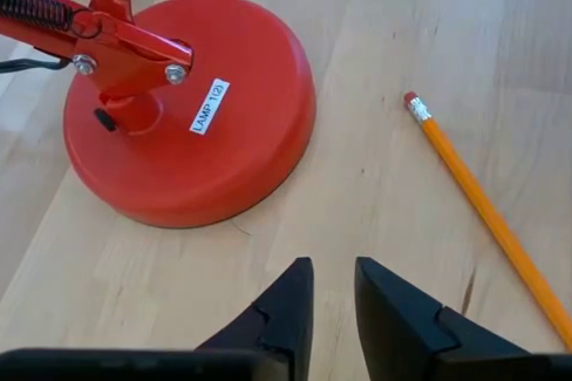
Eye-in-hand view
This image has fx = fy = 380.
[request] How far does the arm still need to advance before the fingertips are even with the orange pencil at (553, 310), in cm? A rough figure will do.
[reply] 4 cm
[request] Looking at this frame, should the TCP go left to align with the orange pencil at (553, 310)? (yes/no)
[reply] no
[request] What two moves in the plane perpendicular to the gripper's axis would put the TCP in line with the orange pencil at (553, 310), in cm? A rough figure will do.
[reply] 10 cm right, 4 cm down
